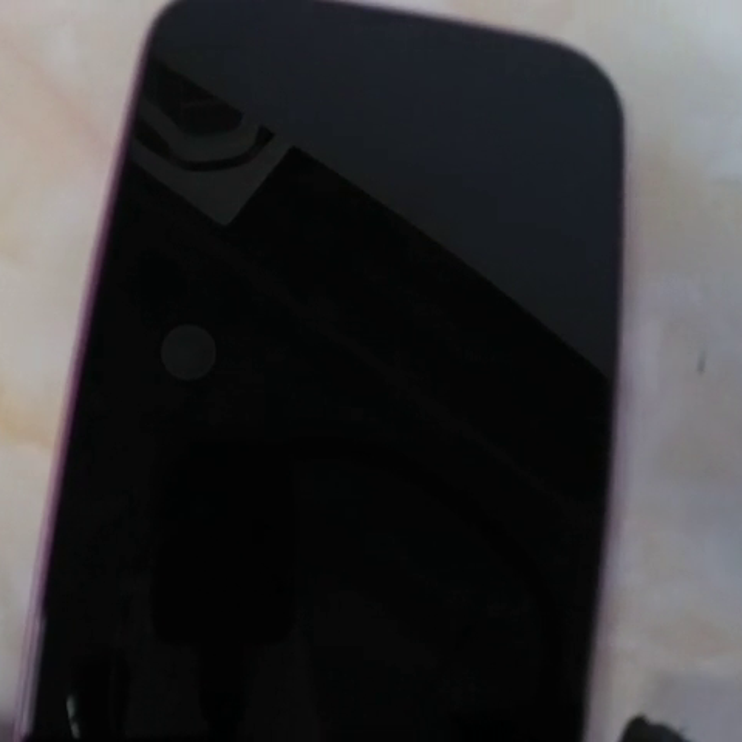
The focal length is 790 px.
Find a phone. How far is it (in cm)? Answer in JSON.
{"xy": [323, 529], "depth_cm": 9.5}
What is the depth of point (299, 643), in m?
0.094
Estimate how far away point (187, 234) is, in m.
0.103
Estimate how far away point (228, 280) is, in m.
0.100
